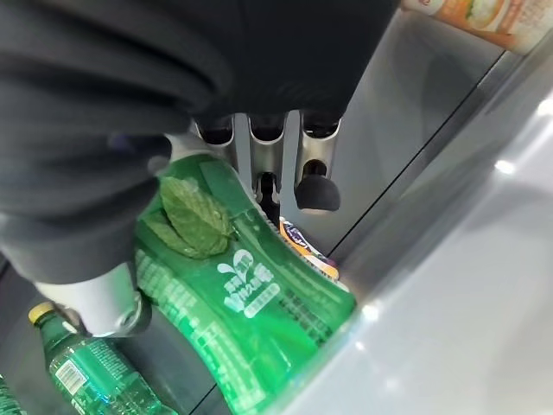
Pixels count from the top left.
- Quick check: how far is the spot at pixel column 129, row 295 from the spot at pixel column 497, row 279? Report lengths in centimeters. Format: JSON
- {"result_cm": 11.7}
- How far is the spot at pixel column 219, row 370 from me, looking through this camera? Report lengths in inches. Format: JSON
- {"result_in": 3.4}
